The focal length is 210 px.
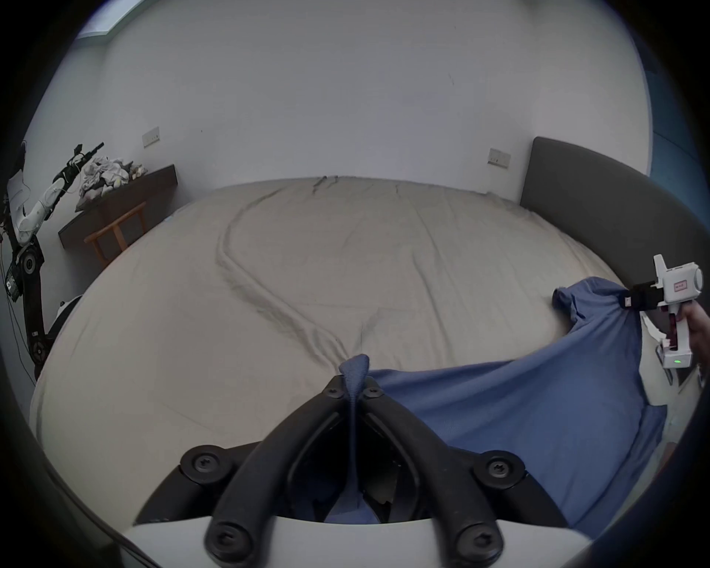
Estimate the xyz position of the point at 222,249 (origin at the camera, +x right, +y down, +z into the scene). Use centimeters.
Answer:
(-30.9, -8.2, 42.3)

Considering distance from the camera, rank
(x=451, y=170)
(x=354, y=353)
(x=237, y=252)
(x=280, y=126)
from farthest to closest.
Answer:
(x=451, y=170) > (x=280, y=126) > (x=237, y=252) > (x=354, y=353)

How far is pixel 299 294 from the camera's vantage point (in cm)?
31.9

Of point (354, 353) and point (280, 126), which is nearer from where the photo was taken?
point (354, 353)

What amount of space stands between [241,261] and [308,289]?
177mm

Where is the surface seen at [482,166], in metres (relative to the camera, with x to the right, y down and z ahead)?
(0.758, -0.706, 0.981)

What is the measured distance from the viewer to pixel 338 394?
87 millimetres

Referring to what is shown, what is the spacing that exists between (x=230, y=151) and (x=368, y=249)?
41.73 inches

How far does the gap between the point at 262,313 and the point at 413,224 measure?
0.447m

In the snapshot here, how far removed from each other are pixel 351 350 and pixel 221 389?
6.44 inches

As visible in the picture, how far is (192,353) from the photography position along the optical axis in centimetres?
21.9

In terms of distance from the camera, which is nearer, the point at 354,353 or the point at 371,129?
the point at 354,353

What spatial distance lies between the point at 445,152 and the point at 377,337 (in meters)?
1.146

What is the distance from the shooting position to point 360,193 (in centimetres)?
78.4

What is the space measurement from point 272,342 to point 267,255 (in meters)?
0.220

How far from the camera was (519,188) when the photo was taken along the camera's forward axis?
104.0cm

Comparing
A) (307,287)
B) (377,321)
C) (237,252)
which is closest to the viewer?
(377,321)

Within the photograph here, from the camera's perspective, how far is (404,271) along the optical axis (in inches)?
14.78

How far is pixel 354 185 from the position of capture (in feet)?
2.889

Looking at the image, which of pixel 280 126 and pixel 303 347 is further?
pixel 280 126

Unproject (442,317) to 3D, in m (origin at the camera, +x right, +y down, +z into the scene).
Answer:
(0.128, 0.047, 0.290)

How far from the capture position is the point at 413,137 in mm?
897

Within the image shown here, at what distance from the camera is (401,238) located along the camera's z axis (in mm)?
479
